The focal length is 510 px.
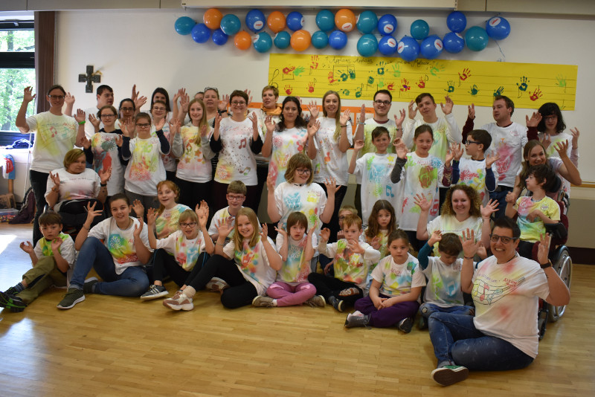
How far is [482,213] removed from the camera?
10.3 feet

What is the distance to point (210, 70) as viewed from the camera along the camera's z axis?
226 inches

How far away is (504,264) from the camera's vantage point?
2607 mm

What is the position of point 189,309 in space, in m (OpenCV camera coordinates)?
(-0.70, 0.72, 3.31)

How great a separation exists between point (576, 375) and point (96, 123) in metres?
3.99

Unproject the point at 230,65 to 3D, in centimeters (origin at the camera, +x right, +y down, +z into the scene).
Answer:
(-74, -149, 568)

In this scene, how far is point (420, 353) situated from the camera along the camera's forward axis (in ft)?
9.14

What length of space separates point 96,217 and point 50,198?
14.3 inches

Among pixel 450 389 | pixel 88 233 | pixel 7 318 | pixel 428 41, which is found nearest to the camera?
pixel 450 389

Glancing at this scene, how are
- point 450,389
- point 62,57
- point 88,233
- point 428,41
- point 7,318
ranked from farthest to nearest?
point 62,57 → point 428,41 → point 88,233 → point 7,318 → point 450,389

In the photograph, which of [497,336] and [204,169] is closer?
[497,336]

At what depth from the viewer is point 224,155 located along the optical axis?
4156 mm

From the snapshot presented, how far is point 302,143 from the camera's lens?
4.01 metres

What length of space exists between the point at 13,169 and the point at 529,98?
6.06m

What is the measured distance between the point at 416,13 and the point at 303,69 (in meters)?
1.28

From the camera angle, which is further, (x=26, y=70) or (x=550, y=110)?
(x=26, y=70)

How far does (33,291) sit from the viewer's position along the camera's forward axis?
3.42 m

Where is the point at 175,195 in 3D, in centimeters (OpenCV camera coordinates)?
(-92, -2, 385)

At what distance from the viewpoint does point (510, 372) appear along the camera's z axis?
8.48ft

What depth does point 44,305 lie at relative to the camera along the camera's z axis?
10.9 feet

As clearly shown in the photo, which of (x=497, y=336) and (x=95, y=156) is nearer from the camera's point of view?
(x=497, y=336)

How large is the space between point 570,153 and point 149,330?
332cm

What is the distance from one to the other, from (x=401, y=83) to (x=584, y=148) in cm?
192
